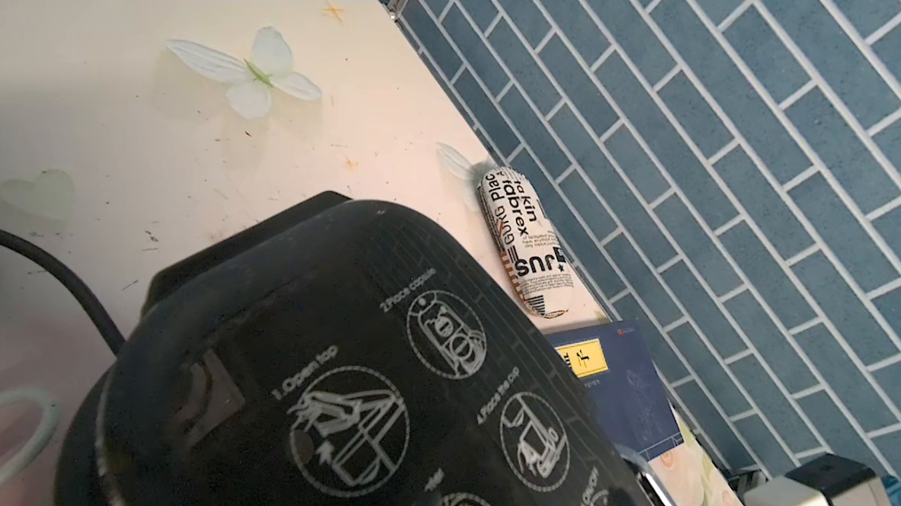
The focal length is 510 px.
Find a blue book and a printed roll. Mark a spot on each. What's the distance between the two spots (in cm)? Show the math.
Blue book: pixel (607, 356), depth ≈ 52.7 cm
Printed roll: pixel (540, 270), depth ≈ 49.3 cm
Difference in the image plane ≈ 11.1 cm
Depth difference = 52.7 − 49.3 = 3.4 cm
Distance = √(difference in the image plane² + depth difference²) = √(11.1² + 3.4²) = 11.6 cm
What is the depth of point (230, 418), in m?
0.088
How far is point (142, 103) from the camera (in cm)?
36.0
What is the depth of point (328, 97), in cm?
47.5
